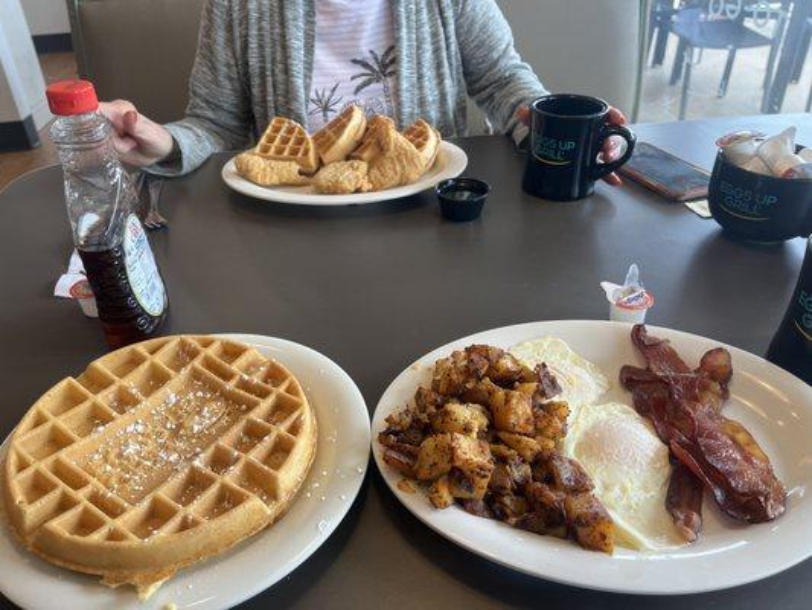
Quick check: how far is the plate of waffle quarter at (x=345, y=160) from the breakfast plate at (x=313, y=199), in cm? approx. 7.0 centimeters
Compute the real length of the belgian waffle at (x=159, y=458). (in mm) approx. 197 millimeters
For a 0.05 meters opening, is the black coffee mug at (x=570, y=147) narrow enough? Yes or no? no
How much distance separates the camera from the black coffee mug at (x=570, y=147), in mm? approx. 858 millimeters
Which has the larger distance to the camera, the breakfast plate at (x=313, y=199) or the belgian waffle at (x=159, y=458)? the breakfast plate
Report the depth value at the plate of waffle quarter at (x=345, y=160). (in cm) approx. 92.1 centimeters
